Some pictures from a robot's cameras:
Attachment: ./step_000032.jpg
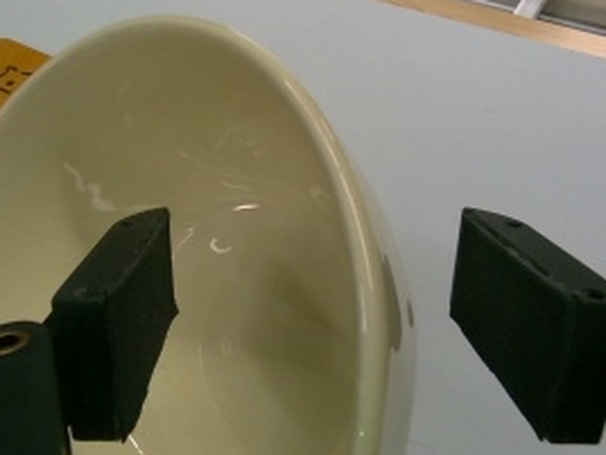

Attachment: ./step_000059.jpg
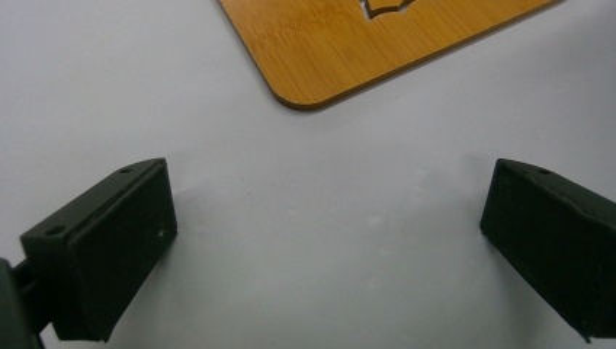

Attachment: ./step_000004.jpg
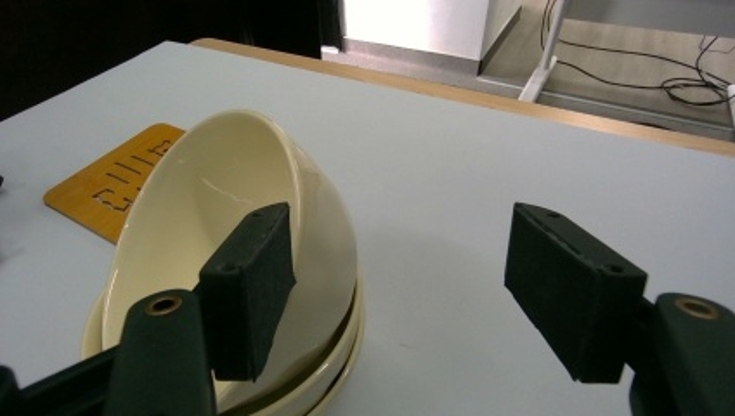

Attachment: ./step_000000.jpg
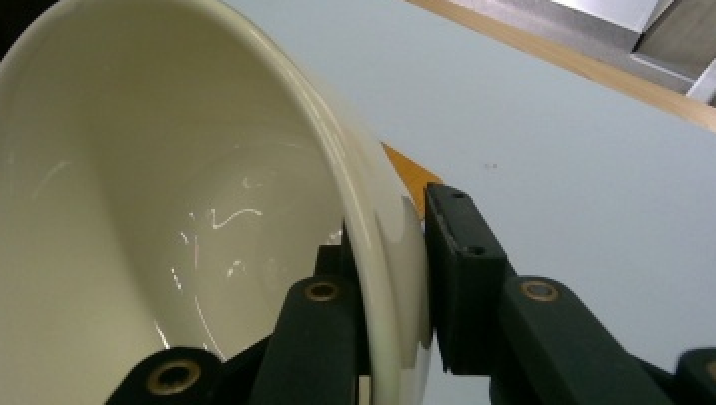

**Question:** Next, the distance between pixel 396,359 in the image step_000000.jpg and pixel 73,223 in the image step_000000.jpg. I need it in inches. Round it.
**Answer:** The straight-line distance between pixel 396,359 in the image step_000000.jpg and pixel 73,223 in the image step_000000.jpg is 6 inches.

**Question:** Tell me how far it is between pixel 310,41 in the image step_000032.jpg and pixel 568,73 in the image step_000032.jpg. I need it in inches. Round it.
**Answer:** Taking depth into account, pixel 310,41 in the image step_000032.jpg and pixel 568,73 in the image step_000032.jpg are 7 inches apart.

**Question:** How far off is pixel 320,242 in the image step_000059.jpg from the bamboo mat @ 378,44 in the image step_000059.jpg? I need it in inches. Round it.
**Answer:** Measured in 3D, the distance from the bamboo mat @ 378,44 in the image step_000059.jpg to pixel 320,242 in the image step_000059.jpg is 3 inches.

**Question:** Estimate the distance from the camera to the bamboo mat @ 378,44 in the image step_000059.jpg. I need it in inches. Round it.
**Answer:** From where the picture was taken, the bamboo mat @ 378,44 in the image step_000059.jpg is about 5 inches away.

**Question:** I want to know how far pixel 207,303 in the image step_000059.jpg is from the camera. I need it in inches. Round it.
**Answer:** Pixel 207,303 in the image step_000059.jpg has a depth from the camera of 4 inches.

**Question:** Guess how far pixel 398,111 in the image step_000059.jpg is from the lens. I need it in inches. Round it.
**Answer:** The camera is separated from pixel 398,111 in the image step_000059.jpg by 4 inches.

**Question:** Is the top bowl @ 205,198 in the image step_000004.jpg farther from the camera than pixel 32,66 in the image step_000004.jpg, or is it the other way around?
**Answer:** Of the top bowl @ 205,198 in the image step_000004.jpg and pixel 32,66 in the image step_000004.jpg, the one farther from the camera is pixel 32,66 in the image step_000004.jpg.

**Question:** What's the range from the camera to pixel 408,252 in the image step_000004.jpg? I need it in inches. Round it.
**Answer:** Pixel 408,252 in the image step_000004.jpg lies at roughly 11 inches from the camera.

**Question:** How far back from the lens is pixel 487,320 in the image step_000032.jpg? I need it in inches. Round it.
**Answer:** The camera sees pixel 487,320 in the image step_000032.jpg at a depth of 4 inches.

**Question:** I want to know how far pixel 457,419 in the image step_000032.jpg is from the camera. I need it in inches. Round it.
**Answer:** The camera's distance to pixel 457,419 in the image step_000032.jpg comes out to 8 inches.

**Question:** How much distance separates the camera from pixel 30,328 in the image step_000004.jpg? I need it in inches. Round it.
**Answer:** The range from the camera to pixel 30,328 in the image step_000004.jpg is 10 inches.

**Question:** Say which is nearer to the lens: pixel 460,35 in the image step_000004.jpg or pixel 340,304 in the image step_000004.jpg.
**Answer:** In the comparison between pixel 460,35 in the image step_000004.jpg and pixel 340,304 in the image step_000004.jpg, the closer to the camera is pixel 340,304 in the image step_000004.jpg.

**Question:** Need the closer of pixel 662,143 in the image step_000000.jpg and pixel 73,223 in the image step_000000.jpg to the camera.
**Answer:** When pixel 662,143 in the image step_000000.jpg and pixel 73,223 in the image step_000000.jpg are compared by distance to the camera, the closer is pixel 73,223 in the image step_000000.jpg.

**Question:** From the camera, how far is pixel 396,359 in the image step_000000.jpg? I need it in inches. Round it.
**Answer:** From where the picture was taken, pixel 396,359 in the image step_000000.jpg is about 3 inches away.

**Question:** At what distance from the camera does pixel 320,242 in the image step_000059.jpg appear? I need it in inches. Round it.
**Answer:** The depth of pixel 320,242 in the image step_000059.jpg is 4 inches.

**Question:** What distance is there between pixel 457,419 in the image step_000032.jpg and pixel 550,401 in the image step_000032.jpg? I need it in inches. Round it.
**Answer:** The distance separating pixel 457,419 in the image step_000032.jpg and pixel 550,401 in the image step_000032.jpg is roughly 5 inches.

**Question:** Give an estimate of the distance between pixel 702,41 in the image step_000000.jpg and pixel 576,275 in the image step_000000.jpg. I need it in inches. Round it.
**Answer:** Pixel 576,275 in the image step_000000.jpg lies at a distance from pixel 702,41 in the image step_000000.jpg of about 80 inches.

